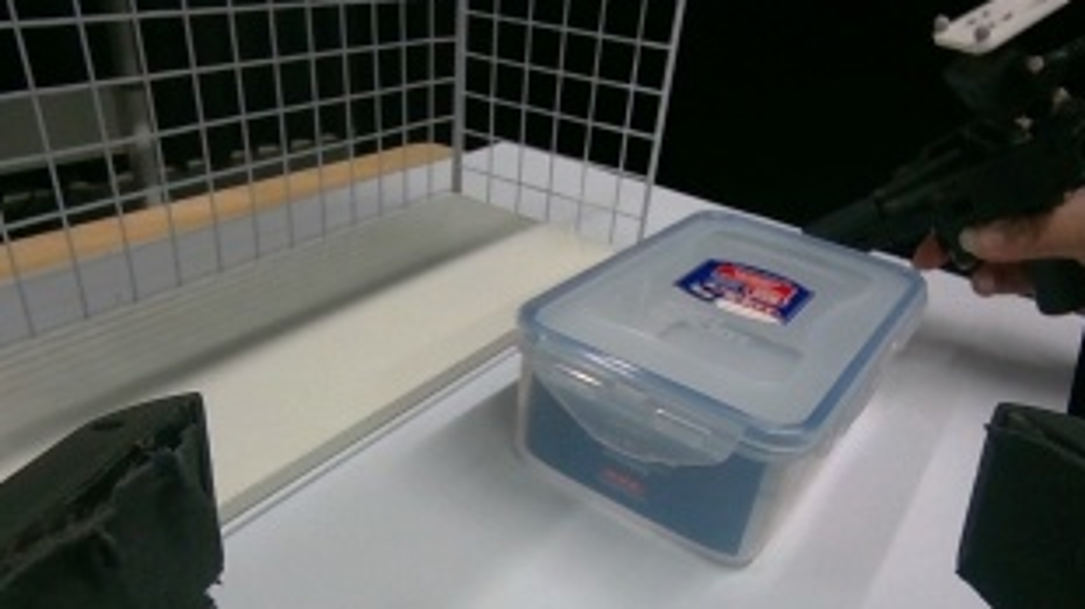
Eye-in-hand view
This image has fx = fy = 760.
* **the container width (real):** 5.1 inches
* **depth of the container:** 11.6 inches
